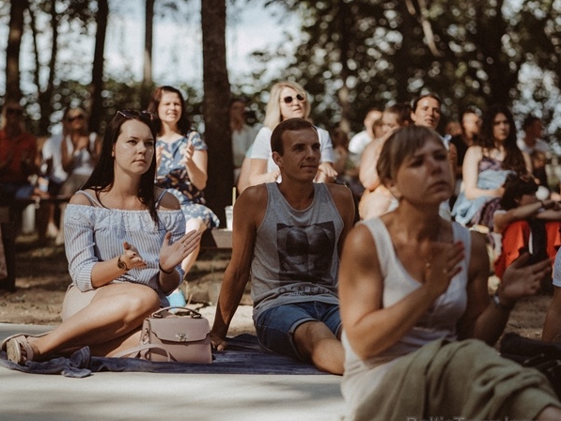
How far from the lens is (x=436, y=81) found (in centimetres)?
4060

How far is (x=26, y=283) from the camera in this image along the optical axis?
12134mm

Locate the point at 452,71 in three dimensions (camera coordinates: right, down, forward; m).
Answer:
(6.33, -5.10, 41.67)

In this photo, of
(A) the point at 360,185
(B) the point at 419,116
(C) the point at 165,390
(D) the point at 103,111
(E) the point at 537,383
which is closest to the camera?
(E) the point at 537,383

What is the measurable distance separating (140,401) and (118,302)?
1.07 meters

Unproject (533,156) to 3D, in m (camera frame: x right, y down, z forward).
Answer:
(3.20, -0.68, 14.36)

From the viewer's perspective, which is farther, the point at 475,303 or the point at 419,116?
the point at 419,116

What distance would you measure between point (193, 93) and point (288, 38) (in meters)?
10.3

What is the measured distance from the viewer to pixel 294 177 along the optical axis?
22.5ft

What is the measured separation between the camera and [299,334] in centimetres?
655

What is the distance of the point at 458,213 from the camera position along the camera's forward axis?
38.1 ft

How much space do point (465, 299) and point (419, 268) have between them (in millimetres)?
232

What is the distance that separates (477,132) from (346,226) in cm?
555

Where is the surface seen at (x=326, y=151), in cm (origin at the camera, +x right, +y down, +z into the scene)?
(40, -51, 986)

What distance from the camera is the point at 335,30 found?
99.5 ft

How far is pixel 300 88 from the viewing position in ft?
31.1

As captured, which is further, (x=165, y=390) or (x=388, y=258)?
(x=165, y=390)

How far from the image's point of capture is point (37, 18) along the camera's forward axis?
123 feet

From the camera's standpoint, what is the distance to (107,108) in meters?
30.2

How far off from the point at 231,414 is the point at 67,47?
38924 mm

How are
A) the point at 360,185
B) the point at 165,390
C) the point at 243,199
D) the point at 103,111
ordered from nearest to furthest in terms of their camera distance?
the point at 165,390, the point at 243,199, the point at 360,185, the point at 103,111

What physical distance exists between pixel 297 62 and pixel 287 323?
102 ft

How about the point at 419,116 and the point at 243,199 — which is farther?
the point at 419,116
